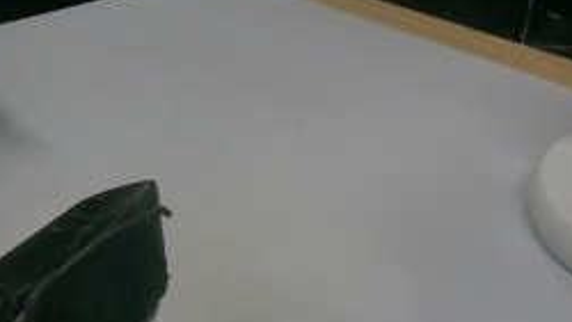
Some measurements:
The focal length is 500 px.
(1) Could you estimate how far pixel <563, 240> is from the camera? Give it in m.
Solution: About 0.22m
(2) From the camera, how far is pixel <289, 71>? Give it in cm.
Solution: About 42cm
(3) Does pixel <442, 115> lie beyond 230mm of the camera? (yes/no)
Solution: Yes
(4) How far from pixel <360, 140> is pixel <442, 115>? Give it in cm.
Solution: About 7cm
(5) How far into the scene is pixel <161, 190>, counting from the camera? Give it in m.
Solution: About 0.31m
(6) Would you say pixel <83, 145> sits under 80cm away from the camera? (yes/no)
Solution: Yes
